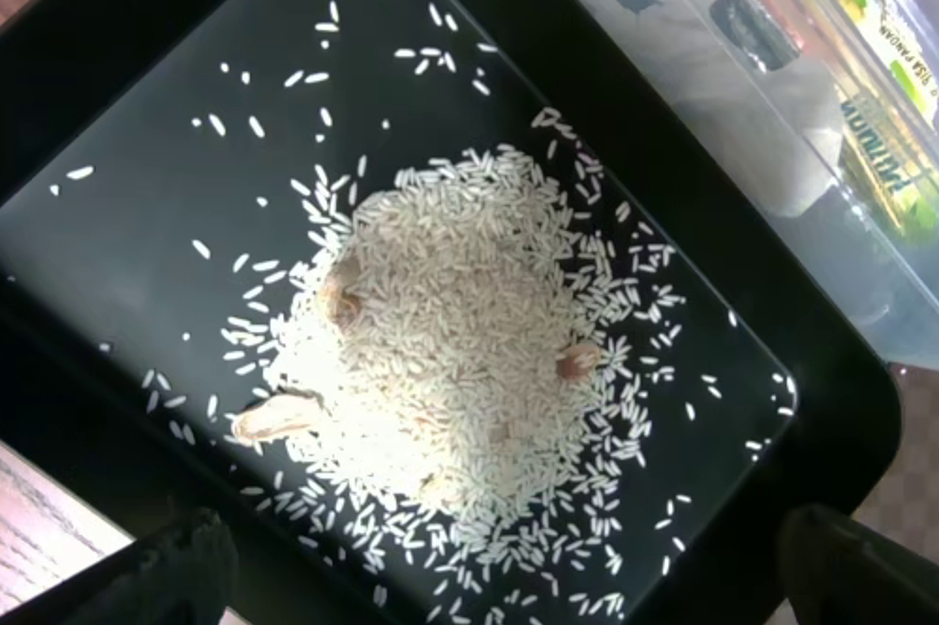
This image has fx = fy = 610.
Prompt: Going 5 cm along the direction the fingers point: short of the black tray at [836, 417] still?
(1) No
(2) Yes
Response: (2)

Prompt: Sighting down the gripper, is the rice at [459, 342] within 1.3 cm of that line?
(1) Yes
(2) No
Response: (2)

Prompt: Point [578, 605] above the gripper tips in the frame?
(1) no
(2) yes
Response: (1)

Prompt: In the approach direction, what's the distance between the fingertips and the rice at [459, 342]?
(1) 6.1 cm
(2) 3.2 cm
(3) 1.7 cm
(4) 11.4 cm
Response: (4)

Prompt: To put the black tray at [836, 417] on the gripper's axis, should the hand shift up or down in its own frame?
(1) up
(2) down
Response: (2)

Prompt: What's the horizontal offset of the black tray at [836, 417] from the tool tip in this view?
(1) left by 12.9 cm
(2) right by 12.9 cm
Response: (2)

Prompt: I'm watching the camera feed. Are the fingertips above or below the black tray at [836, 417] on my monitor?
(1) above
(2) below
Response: (2)

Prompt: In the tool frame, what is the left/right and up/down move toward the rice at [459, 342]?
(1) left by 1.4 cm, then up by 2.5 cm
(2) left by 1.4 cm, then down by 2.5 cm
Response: (2)

